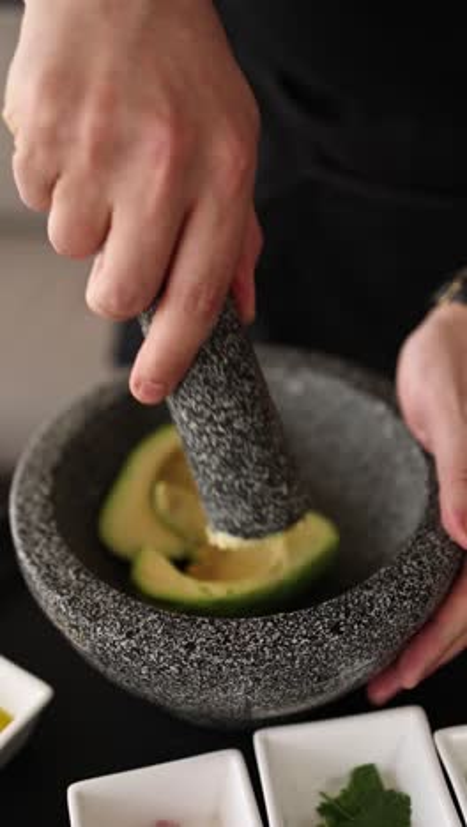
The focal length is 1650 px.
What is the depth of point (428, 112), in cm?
81.0
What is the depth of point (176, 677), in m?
0.618
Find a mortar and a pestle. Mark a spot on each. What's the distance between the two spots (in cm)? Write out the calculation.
Mortar: pixel (262, 645), depth: about 61.4 cm
Pestle: pixel (236, 437), depth: about 66.5 cm
Offset in the image plane: about 7.8 cm
Depth offset = 66.5 - 61.4 = 5.1 cm
Total distance = sqrt(offset in the image plane^2 + depth offset^2) = sqrt(7.8^2 + 5.1^2) = 9.3 cm
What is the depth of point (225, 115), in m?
0.610
